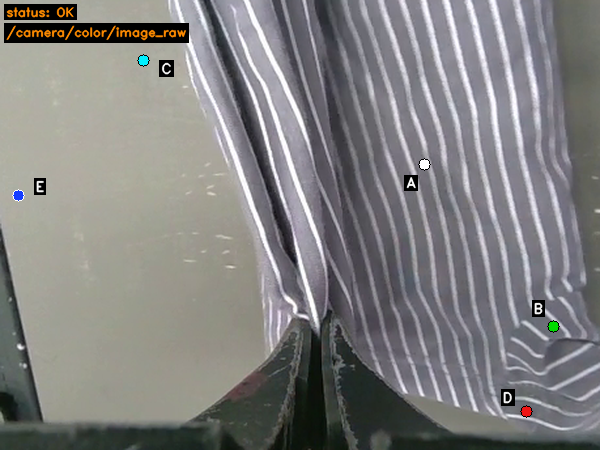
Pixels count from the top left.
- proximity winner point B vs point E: Point B
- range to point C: 211 mm
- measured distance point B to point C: 182 mm
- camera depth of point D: 166 mm
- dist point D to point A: 92 mm
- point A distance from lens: 179 mm
